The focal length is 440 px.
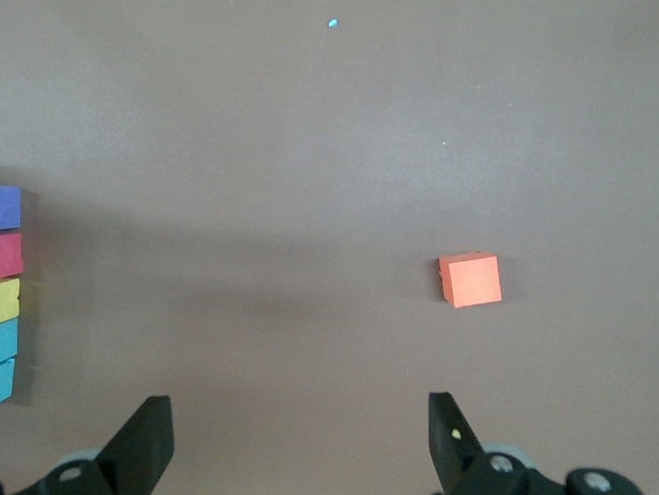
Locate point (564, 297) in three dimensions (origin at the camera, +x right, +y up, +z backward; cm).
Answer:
(33.2, -7.0, -61.2)

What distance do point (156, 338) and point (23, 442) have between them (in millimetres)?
280

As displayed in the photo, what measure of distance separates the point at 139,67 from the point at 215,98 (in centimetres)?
11.6

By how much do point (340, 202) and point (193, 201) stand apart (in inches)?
8.28

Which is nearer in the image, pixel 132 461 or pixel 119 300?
pixel 132 461

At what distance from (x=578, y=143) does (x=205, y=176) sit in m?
0.516

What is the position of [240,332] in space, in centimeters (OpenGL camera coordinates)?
(-13.1, -12.4, -64.2)

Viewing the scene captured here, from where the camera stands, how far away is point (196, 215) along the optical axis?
62.3cm

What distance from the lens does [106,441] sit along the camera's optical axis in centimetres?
67.3

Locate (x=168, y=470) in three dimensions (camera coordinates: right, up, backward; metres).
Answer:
(-0.250, -0.346, -0.675)

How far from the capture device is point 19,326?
659 mm

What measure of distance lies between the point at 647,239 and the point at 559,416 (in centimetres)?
28.1

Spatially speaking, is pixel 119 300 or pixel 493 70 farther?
pixel 119 300

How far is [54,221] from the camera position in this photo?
0.635 metres

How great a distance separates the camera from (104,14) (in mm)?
592

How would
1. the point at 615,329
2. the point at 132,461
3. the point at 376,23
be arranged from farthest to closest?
the point at 615,329
the point at 376,23
the point at 132,461

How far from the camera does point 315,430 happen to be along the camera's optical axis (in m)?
0.656

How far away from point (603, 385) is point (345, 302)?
391 mm

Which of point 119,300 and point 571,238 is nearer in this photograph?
point 571,238

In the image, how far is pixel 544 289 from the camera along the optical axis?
0.613 m

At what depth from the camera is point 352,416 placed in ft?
2.134

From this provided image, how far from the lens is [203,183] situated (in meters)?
0.616

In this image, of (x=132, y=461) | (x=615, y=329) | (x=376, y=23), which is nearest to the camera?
(x=132, y=461)
